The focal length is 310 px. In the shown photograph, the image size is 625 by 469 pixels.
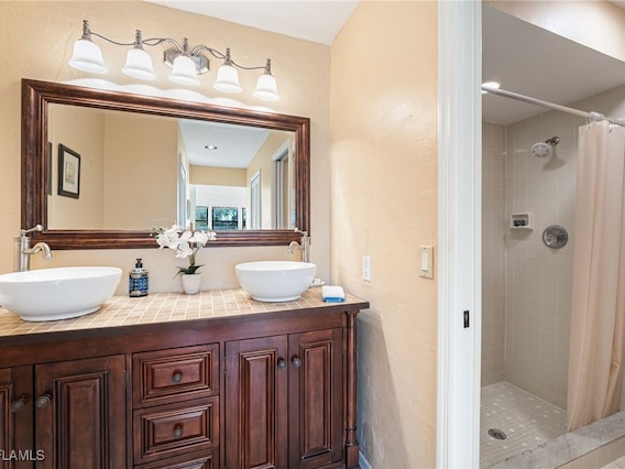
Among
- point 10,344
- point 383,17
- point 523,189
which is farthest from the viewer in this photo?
point 523,189

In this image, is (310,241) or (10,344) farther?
(310,241)

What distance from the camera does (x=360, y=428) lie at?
161 centimetres

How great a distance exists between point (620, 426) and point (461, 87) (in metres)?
2.08

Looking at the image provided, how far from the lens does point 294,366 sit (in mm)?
1346

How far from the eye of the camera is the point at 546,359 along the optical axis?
88.1 inches

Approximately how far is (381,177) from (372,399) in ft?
3.55

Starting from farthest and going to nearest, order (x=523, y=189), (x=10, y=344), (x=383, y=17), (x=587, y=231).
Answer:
(x=523, y=189) → (x=587, y=231) → (x=383, y=17) → (x=10, y=344)

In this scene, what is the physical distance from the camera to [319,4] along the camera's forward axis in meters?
1.64

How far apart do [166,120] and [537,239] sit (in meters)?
2.68

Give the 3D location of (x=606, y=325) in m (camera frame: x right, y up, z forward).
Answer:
(1.67, -0.51, 1.70)

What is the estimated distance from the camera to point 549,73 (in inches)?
67.2

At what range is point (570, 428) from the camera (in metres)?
1.73

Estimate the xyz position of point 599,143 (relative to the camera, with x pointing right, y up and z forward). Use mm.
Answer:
(1624, 514, 1699)

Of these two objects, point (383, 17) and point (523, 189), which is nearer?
point (383, 17)

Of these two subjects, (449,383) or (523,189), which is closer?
(449,383)

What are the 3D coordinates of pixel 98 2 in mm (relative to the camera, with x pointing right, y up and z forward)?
(-1085, 1176, 1599)

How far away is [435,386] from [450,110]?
960 mm

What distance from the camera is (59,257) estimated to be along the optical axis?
1.53m

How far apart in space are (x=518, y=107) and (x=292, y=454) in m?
2.55

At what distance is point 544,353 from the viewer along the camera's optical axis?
2253 millimetres

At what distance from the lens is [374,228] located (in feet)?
4.87

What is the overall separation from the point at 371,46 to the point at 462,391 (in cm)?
156
